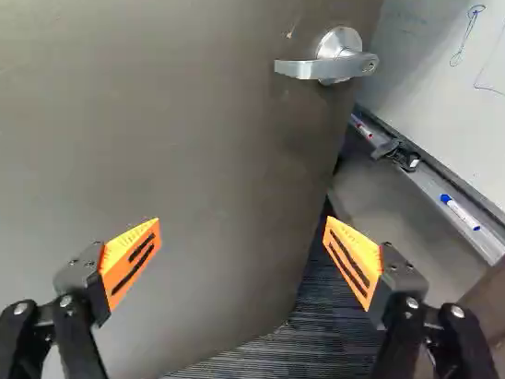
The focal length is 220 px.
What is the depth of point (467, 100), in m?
0.564
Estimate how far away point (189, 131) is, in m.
0.345
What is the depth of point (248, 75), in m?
0.332
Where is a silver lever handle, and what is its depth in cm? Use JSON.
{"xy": [343, 60], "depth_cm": 30.4}
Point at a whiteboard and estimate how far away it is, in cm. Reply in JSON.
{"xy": [447, 85], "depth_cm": 62.6}
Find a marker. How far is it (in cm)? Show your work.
Position in the image: (472, 223)
Endpoints: (442, 195), (478, 229)
Apparent size = √((478 − 442)² + (229 − 195)²) = 50 px
Real size ≈ 11.3 cm
Distance from the camera = focal length × real size ÷ apparent size = 220 × 11.3 ÷ 50 = 49.7 cm
